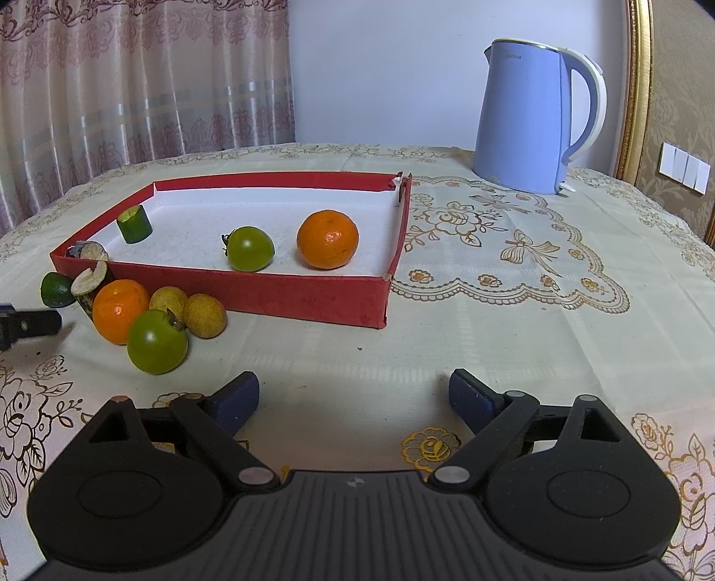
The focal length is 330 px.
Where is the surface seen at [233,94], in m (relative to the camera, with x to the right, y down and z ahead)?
(-0.450, -0.757, 1.021)

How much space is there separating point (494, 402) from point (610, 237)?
34.1 centimetres

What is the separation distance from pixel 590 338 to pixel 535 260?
0.314 ft

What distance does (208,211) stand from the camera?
13.16 inches

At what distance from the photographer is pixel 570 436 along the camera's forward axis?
63 mm

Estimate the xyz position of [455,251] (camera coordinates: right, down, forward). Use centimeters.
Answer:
(8.3, -3.8, 26.5)

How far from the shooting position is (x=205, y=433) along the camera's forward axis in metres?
0.069

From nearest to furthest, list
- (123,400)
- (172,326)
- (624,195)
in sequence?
(123,400) → (172,326) → (624,195)

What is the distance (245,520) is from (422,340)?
0.494 ft

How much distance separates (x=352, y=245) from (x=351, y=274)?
0.021 meters

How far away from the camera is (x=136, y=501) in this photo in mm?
41

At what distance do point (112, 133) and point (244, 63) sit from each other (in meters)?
0.576

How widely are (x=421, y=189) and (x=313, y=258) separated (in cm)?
22.3

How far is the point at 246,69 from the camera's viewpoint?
1004mm

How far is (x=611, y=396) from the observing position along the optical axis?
0.137 metres

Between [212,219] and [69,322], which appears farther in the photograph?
[212,219]

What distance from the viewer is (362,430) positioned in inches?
5.37

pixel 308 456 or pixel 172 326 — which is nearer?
pixel 308 456

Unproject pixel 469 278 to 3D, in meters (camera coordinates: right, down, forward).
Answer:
(0.084, -0.014, 0.233)

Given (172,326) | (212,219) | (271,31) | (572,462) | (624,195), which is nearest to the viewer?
(572,462)

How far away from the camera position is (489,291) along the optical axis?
0.719 ft

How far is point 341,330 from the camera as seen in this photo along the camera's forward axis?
0.620ft

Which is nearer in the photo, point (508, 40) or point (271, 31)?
point (508, 40)
